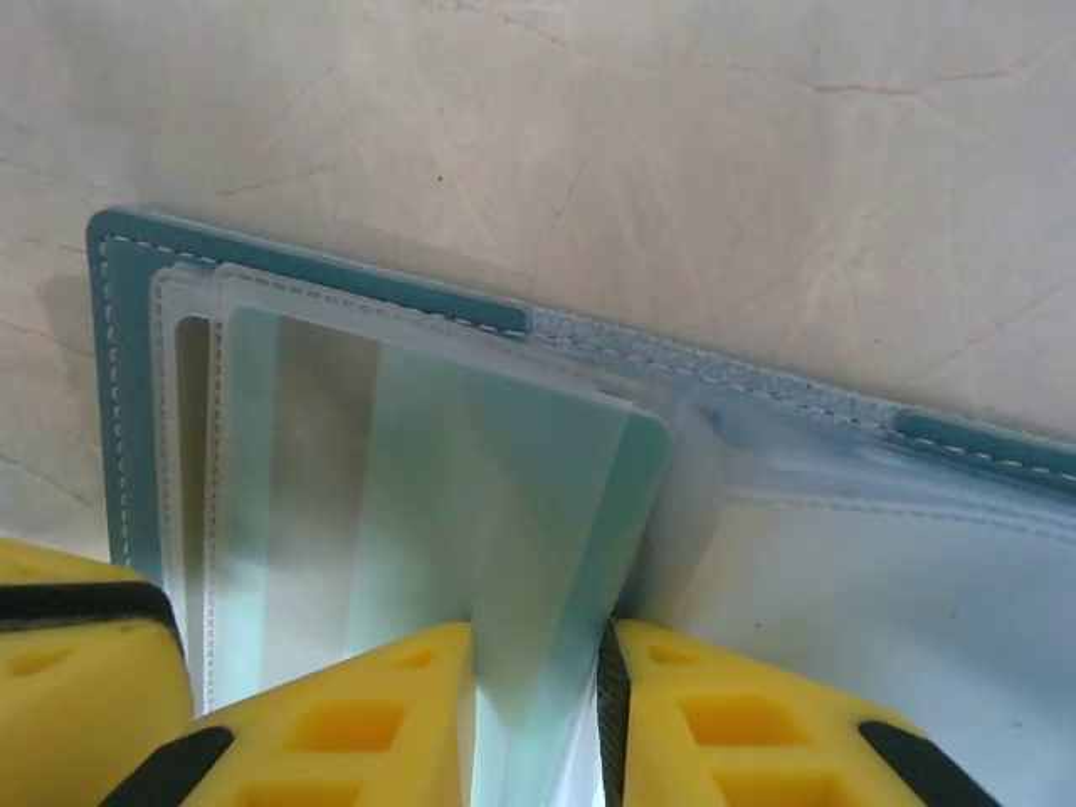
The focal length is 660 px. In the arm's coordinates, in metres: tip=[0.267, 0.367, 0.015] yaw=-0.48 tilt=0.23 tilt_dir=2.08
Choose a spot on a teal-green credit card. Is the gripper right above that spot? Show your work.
Teal-green credit card: pixel (621, 495)
Going straight down, the gripper lands at: (540, 654)
Gap right in the picture ≈ 0.010 m
Gap up in the picture ≈ 0.029 m
Picture right, in the arm's axes = (cos(yaw), sin(yaw)) = (cos(-0.48), sin(-0.48)) = (0.887, -0.462)
Picture up, in the arm's axes = (-sin(yaw), cos(yaw)) = (0.462, 0.887)
Move = gap right * picture right + gap up * picture up = 0.010 * (0.887, -0.462) + 0.029 * (0.462, 0.887) = (0.022, 0.021) m
Goal = tip + move = (0.267, 0.367) + (0.022, 0.021) = (0.289, 0.388) m
Distance to move = sqrt(0.022^2 + 0.021^2) = 0.030 m
Lined up (within 0.02 m)? 0.030 >= 0.02, so no
